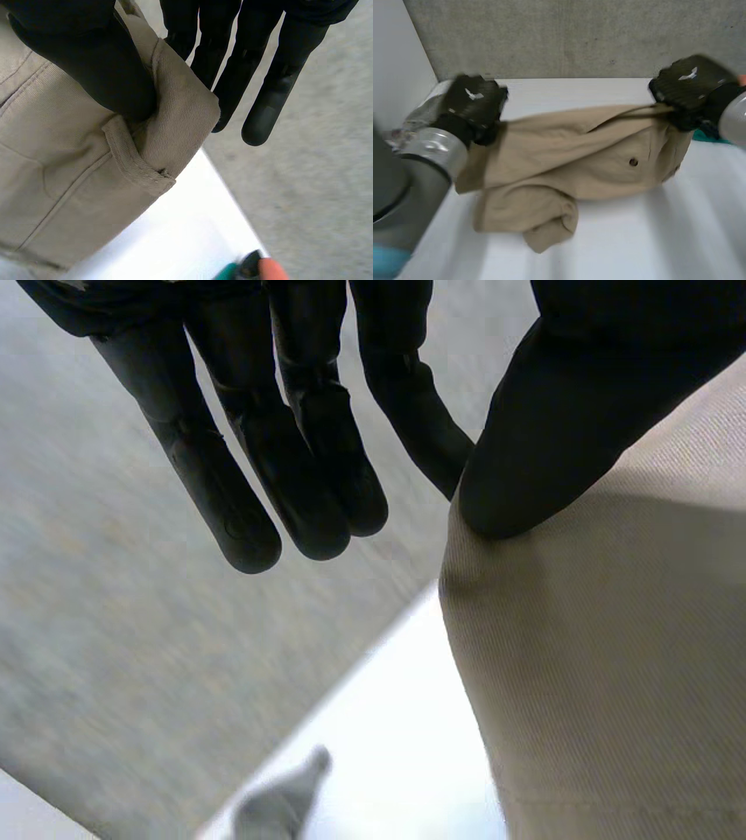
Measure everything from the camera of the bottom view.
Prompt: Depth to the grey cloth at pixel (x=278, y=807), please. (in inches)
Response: About 19.1 in from the camera.

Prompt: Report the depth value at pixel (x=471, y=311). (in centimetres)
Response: Looks like 80.0 cm.

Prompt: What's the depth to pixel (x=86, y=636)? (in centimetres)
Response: 63.3 cm or so.

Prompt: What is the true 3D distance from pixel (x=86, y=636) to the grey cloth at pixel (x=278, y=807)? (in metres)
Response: I'd say 0.369 m.

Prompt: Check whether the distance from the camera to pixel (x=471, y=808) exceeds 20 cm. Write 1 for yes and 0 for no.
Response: 1

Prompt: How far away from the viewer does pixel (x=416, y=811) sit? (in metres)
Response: Close to 0.412 m.

